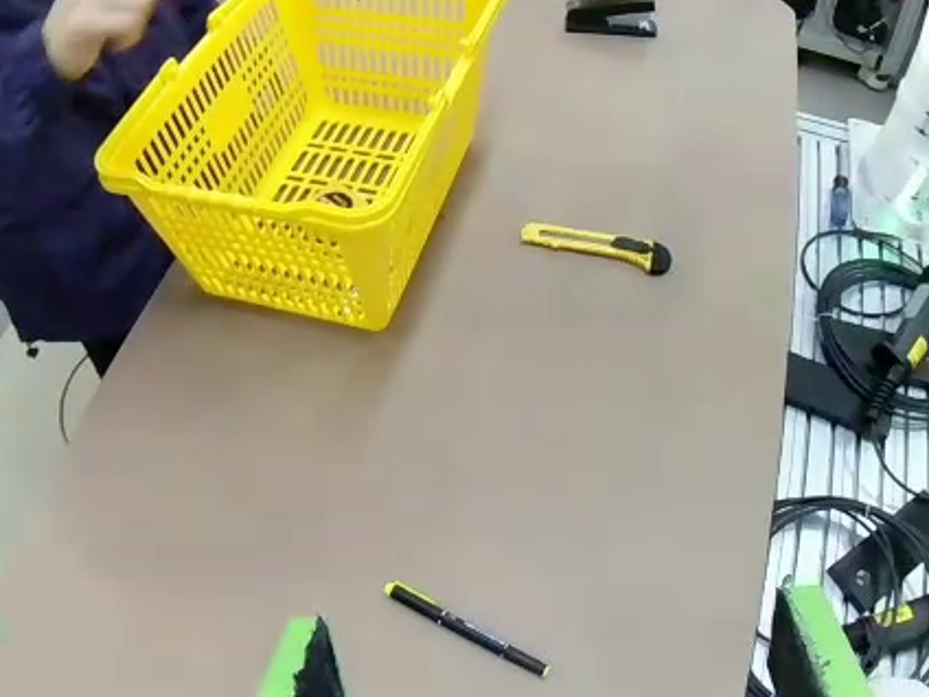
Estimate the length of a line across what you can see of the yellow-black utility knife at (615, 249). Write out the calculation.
Real size ≈ 14.5 cm
Edges: (525, 227), (672, 263)
Apparent size = √((672 - 525)² + (263 - 227)²) = 151 px
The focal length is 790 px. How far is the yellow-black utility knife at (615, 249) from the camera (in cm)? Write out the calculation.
Depth = focal length · real size / apparent size = 790 · 14.5 / 151 = 75.9 cm
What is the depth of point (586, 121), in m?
0.857
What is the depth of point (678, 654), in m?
0.548
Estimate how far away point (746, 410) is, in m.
0.659
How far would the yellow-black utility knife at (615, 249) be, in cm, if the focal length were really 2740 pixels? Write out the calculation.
Depth = focal length · real size / apparent size = 2740 · 14.5 / 151 = 263.1 cm
